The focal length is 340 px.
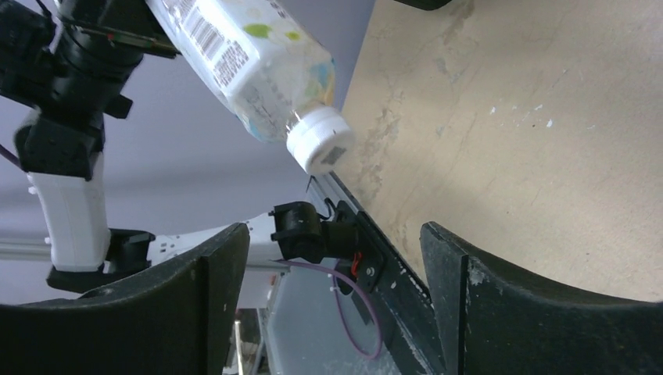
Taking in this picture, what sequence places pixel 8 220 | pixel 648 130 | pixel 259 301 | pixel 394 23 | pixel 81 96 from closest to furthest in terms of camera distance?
pixel 648 130, pixel 81 96, pixel 394 23, pixel 8 220, pixel 259 301

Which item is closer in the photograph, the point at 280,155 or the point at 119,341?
the point at 119,341

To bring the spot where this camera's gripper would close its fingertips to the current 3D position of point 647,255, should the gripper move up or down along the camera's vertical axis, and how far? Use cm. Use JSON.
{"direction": "down", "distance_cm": 2.9}

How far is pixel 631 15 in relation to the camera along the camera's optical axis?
260 mm

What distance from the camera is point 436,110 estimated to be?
456mm

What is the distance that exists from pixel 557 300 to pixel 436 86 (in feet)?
1.454

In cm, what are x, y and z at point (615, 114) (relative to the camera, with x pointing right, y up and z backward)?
(21.8, 6.1, -26.1)

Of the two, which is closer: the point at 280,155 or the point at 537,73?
the point at 537,73

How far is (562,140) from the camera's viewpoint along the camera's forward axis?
0.969ft

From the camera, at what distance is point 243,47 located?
0.533 feet

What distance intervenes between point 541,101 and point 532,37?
0.238 feet

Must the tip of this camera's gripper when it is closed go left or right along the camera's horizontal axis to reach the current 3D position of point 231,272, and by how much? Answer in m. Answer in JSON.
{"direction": "left", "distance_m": 0.037}

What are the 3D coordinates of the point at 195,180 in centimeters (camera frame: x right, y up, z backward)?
(-32.3, 2.7, -76.3)

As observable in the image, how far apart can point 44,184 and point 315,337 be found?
541 millimetres

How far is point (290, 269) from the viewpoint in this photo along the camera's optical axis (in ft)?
2.986

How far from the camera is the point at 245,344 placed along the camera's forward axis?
1.351m

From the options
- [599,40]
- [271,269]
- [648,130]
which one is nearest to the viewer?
[648,130]

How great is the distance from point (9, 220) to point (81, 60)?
61.2 cm

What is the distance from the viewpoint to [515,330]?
69 millimetres

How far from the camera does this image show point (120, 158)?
694mm

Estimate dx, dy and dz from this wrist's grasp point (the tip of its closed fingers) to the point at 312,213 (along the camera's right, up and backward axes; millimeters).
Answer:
(-39, -19, -393)

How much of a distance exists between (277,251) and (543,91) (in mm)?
395

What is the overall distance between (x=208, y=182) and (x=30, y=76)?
0.496 meters

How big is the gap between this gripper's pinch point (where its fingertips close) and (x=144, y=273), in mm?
79

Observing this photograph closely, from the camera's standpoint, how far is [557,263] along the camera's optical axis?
285 mm

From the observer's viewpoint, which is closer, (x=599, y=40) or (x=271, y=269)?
(x=599, y=40)

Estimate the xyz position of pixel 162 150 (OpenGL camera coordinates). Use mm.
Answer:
(-371, 88, -710)
